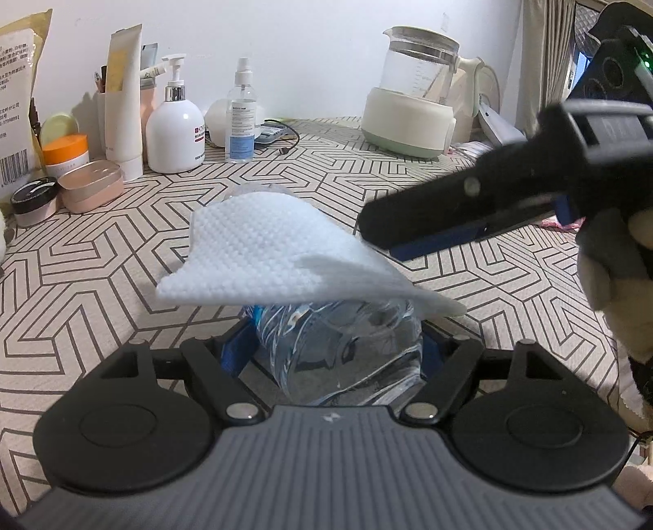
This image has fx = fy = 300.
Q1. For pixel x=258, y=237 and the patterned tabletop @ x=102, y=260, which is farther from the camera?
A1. the patterned tabletop @ x=102, y=260

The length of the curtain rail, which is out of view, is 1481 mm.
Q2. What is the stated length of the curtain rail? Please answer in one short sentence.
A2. The stated length of the curtain rail is 1481 mm.

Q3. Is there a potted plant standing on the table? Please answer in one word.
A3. No

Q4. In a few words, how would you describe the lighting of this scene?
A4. Bright, with soft shadows.

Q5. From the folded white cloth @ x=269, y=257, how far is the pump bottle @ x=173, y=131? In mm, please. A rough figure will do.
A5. 268 mm

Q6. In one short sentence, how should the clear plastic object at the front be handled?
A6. It should be gripped gently, as its thin plastic may be crushed by excessive force.

